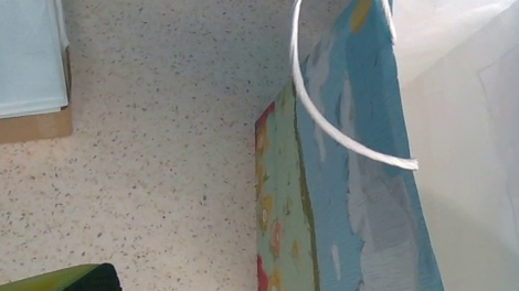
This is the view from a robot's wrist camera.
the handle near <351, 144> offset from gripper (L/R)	10 millimetres to the right
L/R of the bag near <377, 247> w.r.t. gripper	right
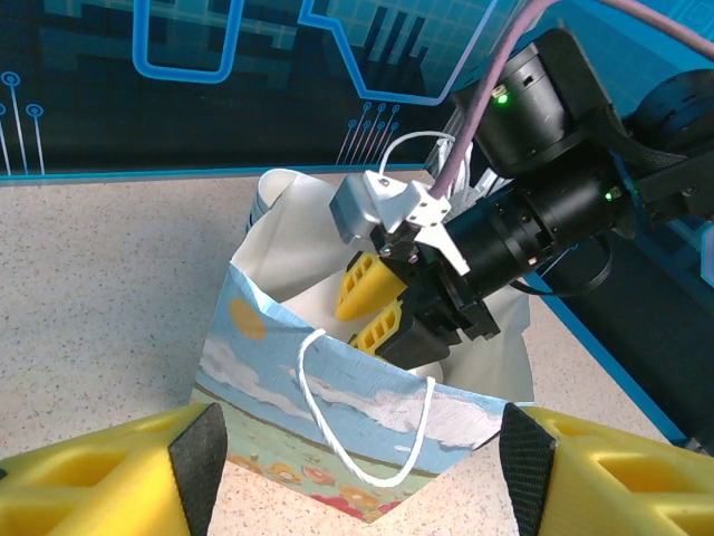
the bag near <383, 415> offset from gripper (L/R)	13 millimetres to the right
